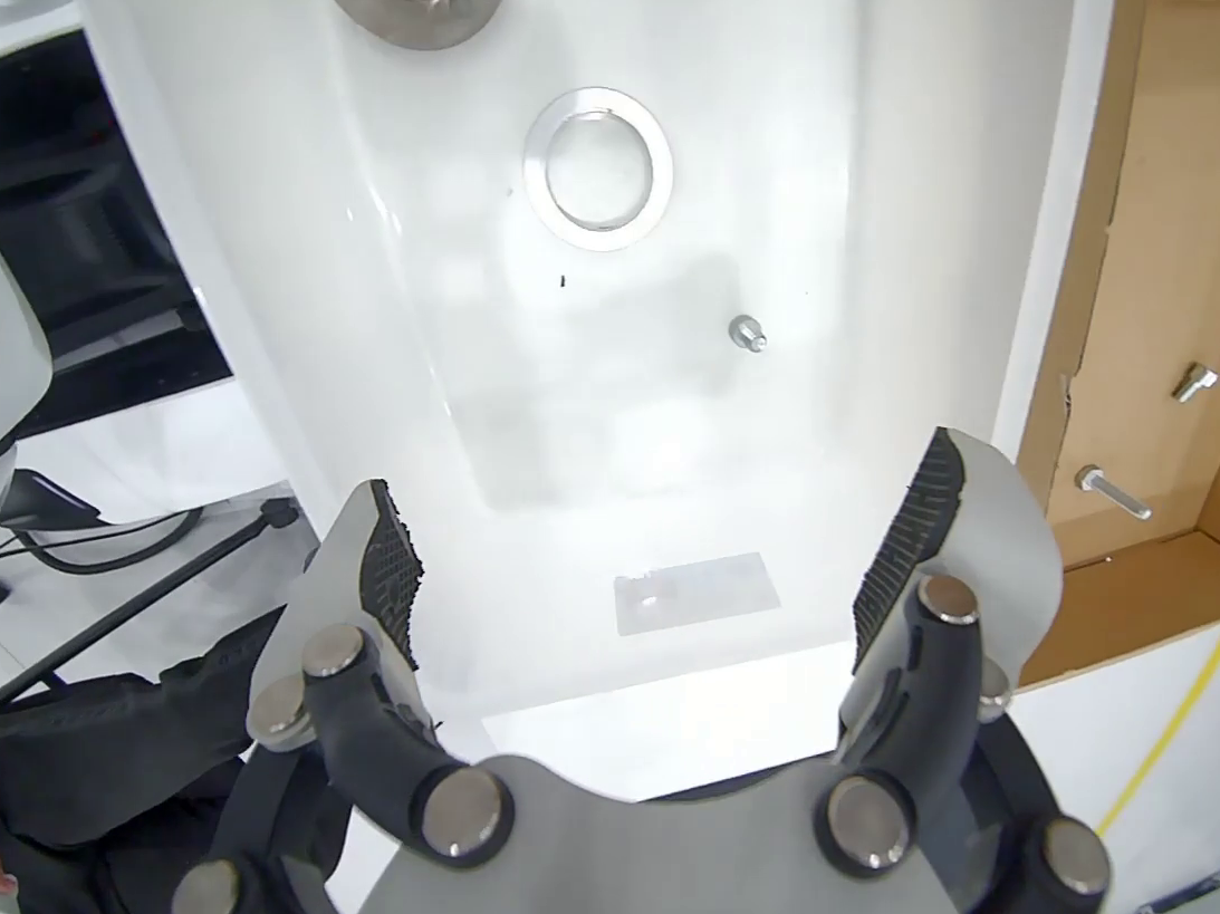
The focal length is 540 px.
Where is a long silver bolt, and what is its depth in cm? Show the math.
Location: (1113, 491)
Endpoints: (1079, 470), (1143, 521)
Size in pixels = sqrt((1143 - 1079)^2 + (521 - 470)^2) = 82 px
True size ≈ 4.0 cm
Depth = focal length * true size / size in pixels = 540 * 4.0 / 82 = 26.3 cm
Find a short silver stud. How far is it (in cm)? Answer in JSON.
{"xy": [747, 332], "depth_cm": 21.6}
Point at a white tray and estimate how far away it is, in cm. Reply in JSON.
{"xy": [877, 161], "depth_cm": 19.8}
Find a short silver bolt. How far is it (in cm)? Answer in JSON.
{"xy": [1196, 379], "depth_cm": 26.9}
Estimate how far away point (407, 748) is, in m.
0.07
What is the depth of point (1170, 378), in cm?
27.2
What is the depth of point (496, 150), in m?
0.18
